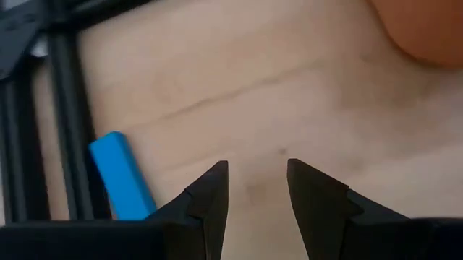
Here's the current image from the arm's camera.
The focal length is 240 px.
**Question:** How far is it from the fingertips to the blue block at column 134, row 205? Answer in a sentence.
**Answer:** The Euclidean distance from the gripper fingertips to the blue block at column 134, row 205 is 4.3 inches.

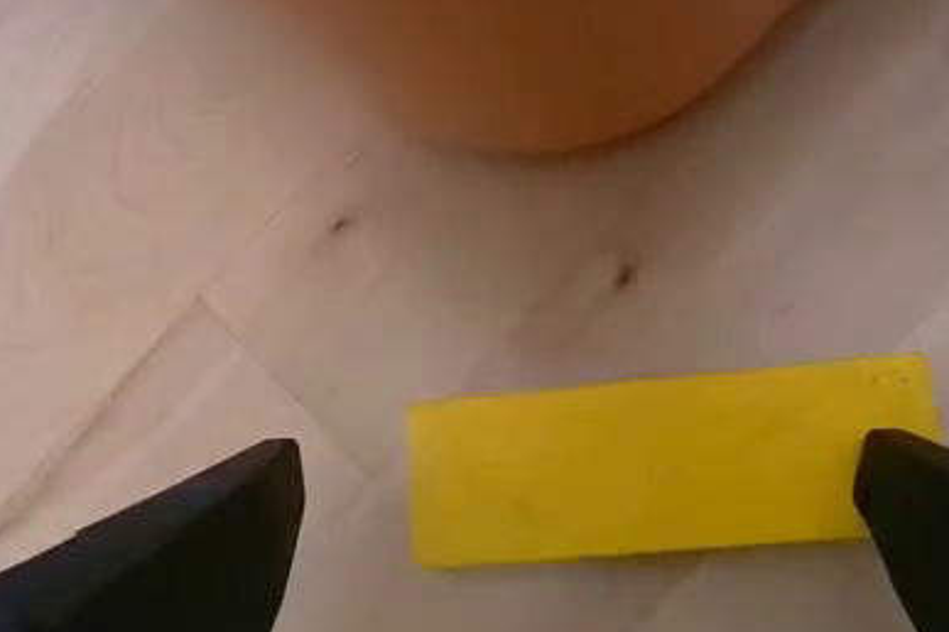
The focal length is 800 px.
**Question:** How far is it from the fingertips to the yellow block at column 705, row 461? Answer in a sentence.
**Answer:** The Euclidean distance from the gripper fingertips to the yellow block at column 705, row 461 is 0.8 inches.

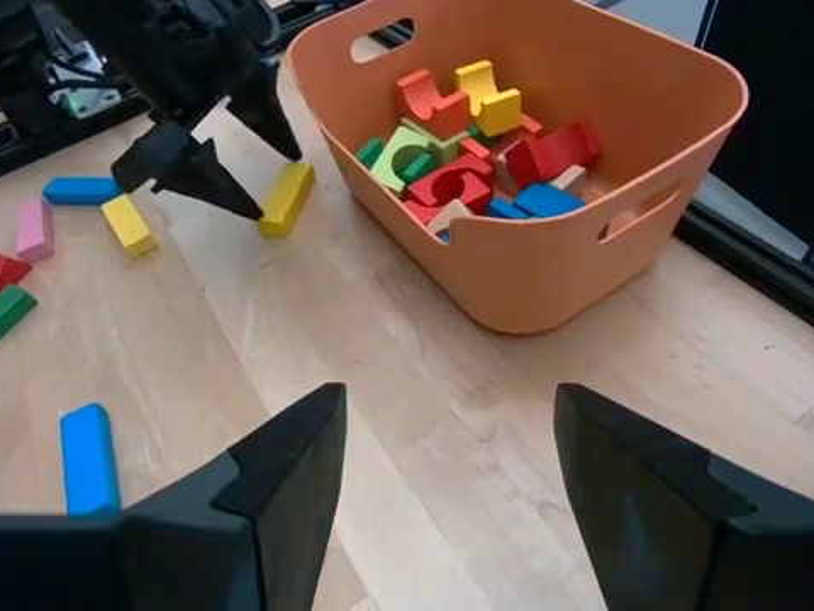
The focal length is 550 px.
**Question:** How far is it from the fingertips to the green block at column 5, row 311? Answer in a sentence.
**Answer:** The Euclidean distance from the gripper fingertips to the green block at column 5, row 311 is 17.3 inches.

